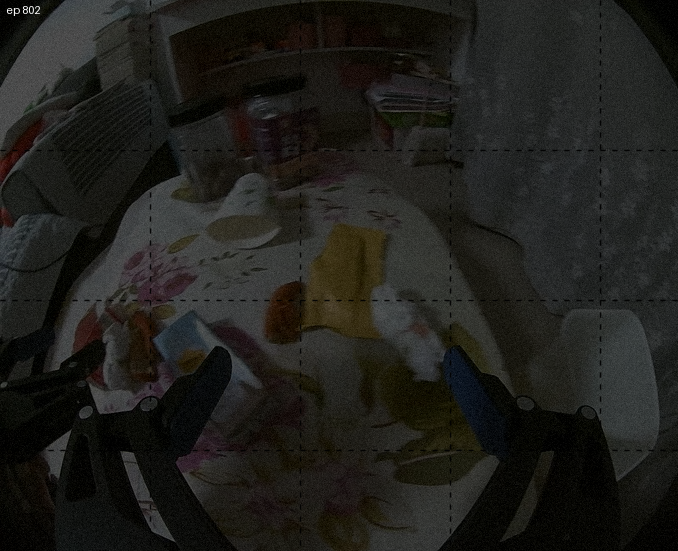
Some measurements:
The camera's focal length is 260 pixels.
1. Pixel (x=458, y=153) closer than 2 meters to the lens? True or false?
True.
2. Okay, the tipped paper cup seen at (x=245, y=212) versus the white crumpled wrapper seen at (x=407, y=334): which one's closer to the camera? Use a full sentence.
In the depth comparison of the tipped paper cup seen at (x=245, y=212) and the white crumpled wrapper seen at (x=407, y=334), the closer one is the white crumpled wrapper.
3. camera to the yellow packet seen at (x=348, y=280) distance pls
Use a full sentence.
The yellow packet seen at (x=348, y=280) lies at roughly 0.246 meters from the camera.
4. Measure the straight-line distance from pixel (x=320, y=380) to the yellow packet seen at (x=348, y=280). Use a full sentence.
The actual distance between pixel (x=320, y=380) and the yellow packet seen at (x=348, y=280) is close to 0.095 meters.
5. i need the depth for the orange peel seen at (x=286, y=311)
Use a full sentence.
The picture puts the orange peel seen at (x=286, y=311) at a depth of 0.222 meters.
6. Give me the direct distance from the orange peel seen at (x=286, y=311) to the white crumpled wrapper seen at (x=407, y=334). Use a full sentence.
As the crow flies, the orange peel seen at (x=286, y=311) to the white crumpled wrapper seen at (x=407, y=334) is 0.103 meters.
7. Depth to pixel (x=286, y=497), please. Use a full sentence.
In this image, the depth of pixel (x=286, y=497) is roughly 0.137 meters.
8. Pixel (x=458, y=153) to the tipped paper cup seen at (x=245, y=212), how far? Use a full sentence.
Pixel (x=458, y=153) and the tipped paper cup seen at (x=245, y=212) are 0.885 meters apart.
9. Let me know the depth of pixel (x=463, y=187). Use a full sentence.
Looking through the camera, pixel (x=463, y=187) is about 0.806 meters away.
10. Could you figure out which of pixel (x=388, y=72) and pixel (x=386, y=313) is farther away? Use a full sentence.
Of pixel (x=388, y=72) and pixel (x=386, y=313), the camera is farther from pixel (x=388, y=72).
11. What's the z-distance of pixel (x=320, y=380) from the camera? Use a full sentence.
Pixel (x=320, y=380) lies at roughly 0.200 meters from the camera.
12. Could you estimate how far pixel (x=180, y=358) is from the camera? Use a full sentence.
From where the picture was taken, pixel (x=180, y=358) is about 0.179 meters away.
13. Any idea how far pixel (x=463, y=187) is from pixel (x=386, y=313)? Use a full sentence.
In the real scene, pixel (x=463, y=187) and pixel (x=386, y=313) are separated by 0.797 meters, point to point.
